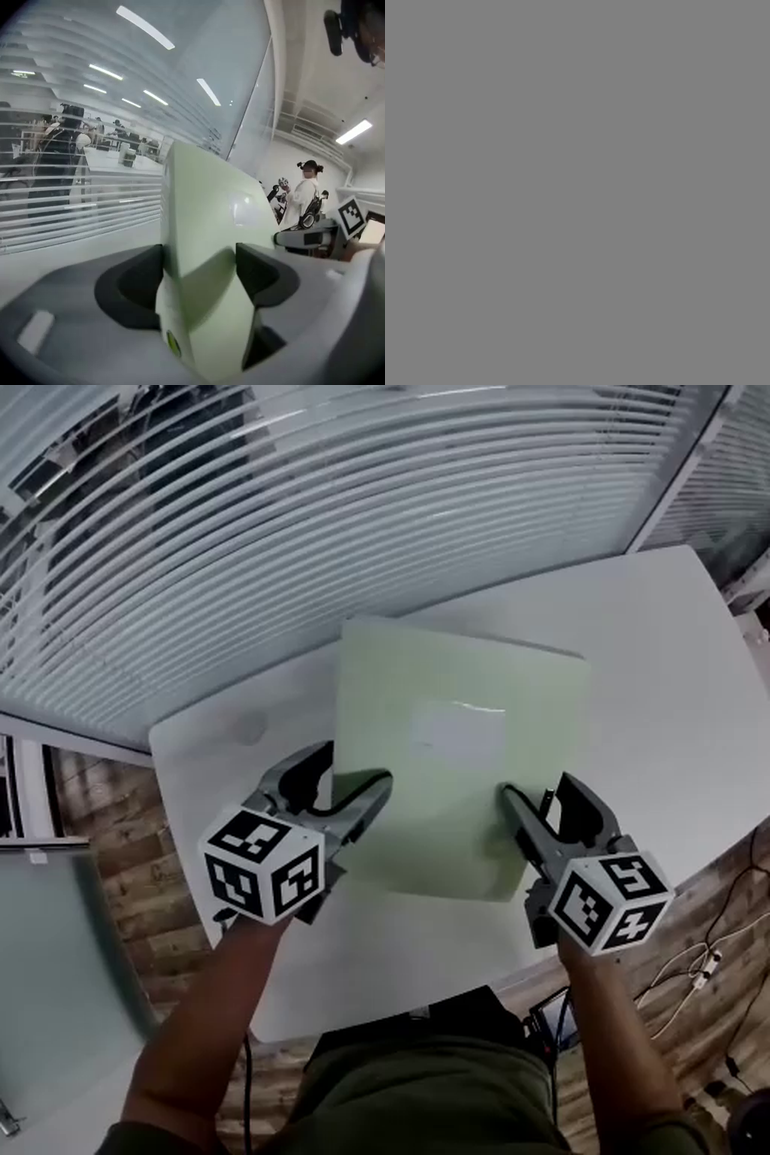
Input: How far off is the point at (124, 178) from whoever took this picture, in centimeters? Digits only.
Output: 26.5
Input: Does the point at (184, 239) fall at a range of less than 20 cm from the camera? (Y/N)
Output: Y
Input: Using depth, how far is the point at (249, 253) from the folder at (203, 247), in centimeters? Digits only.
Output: 3.4
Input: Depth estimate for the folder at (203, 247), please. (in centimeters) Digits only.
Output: 8.1
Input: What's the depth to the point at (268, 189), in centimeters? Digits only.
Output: 324.0
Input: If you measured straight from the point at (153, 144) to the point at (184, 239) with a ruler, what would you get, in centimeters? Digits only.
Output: 28.5
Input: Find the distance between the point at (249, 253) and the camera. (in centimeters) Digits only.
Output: 6.6
